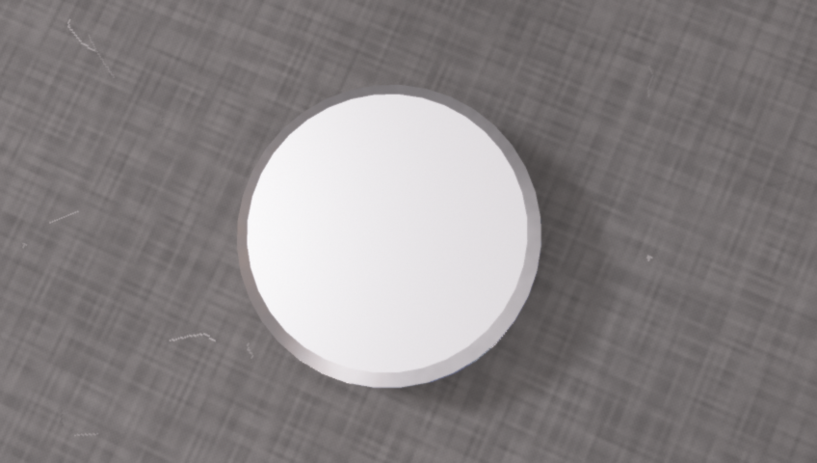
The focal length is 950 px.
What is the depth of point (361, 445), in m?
0.29
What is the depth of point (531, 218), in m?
0.26
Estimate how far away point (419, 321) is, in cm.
25.5
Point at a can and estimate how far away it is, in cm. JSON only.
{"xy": [388, 236], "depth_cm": 25.9}
